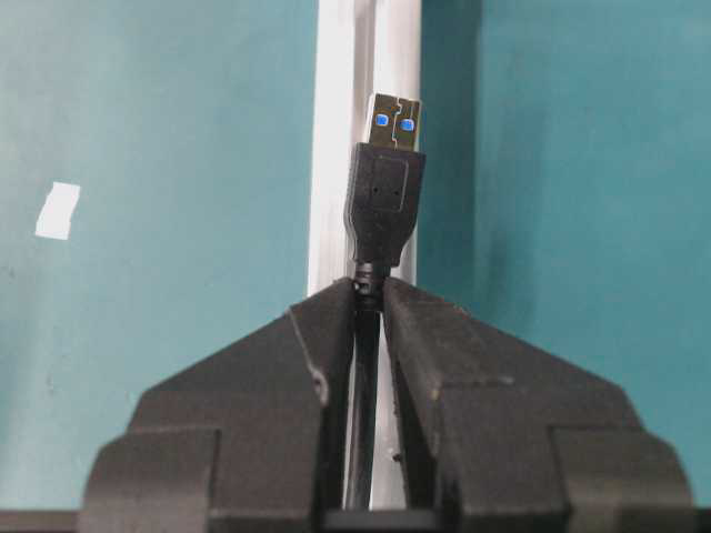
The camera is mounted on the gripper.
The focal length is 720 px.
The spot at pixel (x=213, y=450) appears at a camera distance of 7.1 centimetres.
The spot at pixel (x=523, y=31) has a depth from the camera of 23.6 centimetres.
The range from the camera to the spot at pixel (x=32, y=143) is 23.0 centimetres.
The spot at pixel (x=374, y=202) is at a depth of 15.8 centimetres.
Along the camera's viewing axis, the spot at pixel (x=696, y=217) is 22.2 centimetres out.
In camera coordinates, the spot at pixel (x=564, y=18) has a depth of 23.6 centimetres.
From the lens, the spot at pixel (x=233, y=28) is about 23.6 centimetres away.
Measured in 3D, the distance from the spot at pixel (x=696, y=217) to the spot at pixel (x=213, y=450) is 19.6 centimetres.
